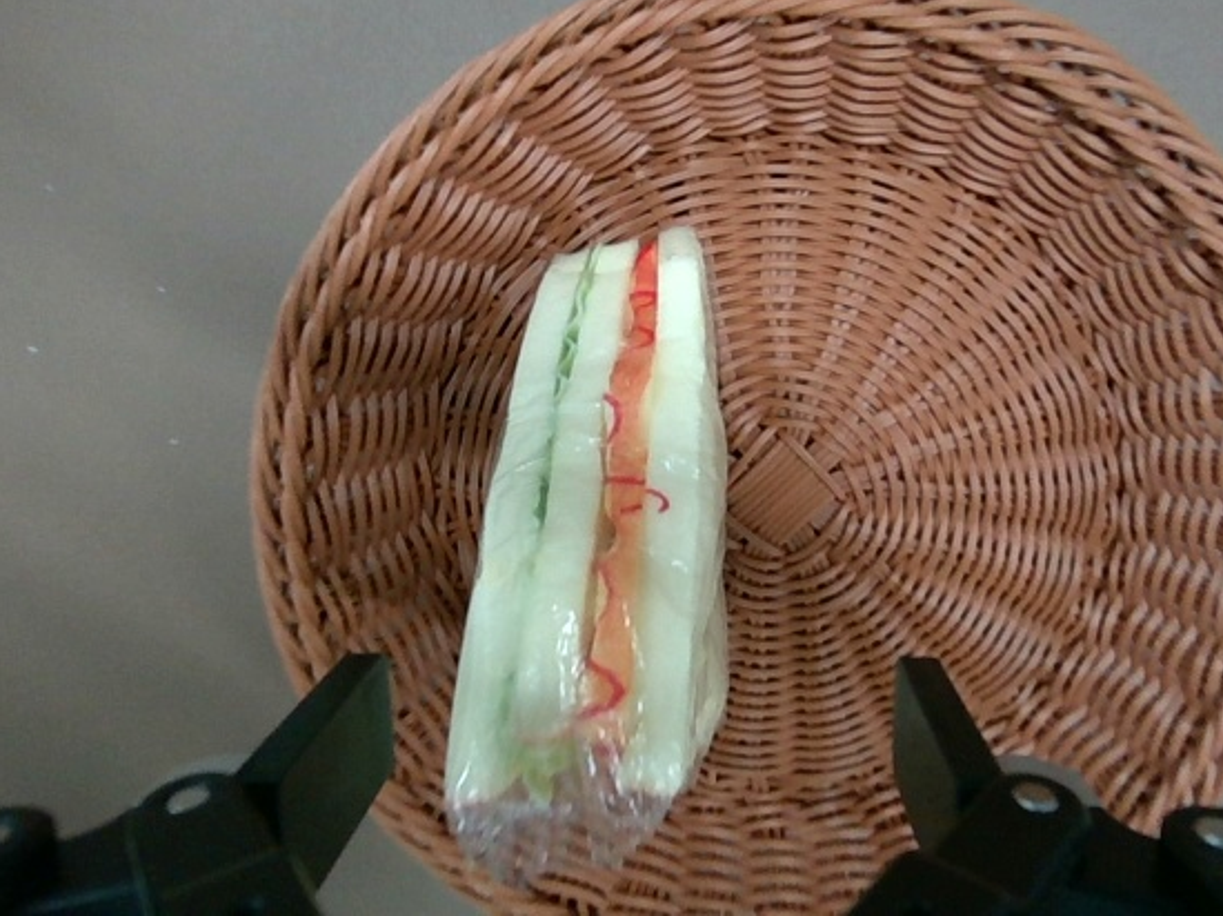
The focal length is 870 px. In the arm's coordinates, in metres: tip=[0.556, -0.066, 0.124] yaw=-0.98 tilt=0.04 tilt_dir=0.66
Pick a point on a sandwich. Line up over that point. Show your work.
Sandwich: pixel (599, 561)
Going straight down, the gripper lands at: (653, 643)
Gap right in the picture ~ -0.011 m
Gap up in the picture ~ 0.014 m
Picture right, in the arm's axes = (cos(yaw), sin(yaw)) = (cos(-0.98), sin(-0.98)) = (0.557, -0.830)
Picture up, in the arm's axes = (-sin(yaw), cos(yaw)) = (0.830, 0.557)
Move = gap right * picture right + gap up * picture up = -0.011 * (0.557, -0.830) + 0.014 * (0.830, 0.557) = (0.005, 0.017) m
New position = tip + move = (0.556, -0.066) + (0.005, 0.017) = (0.561, -0.049) m
Distance to move = sqrt(0.005**2 + 0.017**2) = 0.018 m
Lined up already (within 0.02 m)? 0.018 < 0.02, so yes
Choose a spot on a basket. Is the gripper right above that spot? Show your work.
Basket: pixel (1043, 405)
Going straight down, the gripper lands at: (653, 643)
Gap right in the picture ~ 0.115 m
Gap up in the picture ~ 0.034 m
Picture right, in the arm's axes = (cos(yaw), sin(yaw)) = (cos(-0.98), sin(-0.98)) = (0.557, -0.830)
Picture up, in the arm's axes = (-sin(yaw), cos(yaw)) = (0.830, 0.557)
Move = gap right * picture right + gap up * picture up = 0.115 * (0.557, -0.830) + 0.034 * (0.830, 0.557) = (0.092, -0.077) m
New position = tip + move = (0.556, -0.066) + (0.092, -0.077) = (0.648, -0.143) m
Distance to move = sqrt(0.092**2 + (-0.077)**2) = 0.120 m
Lined up (within 0.02 m)? 0.120 >= 0.02, so no
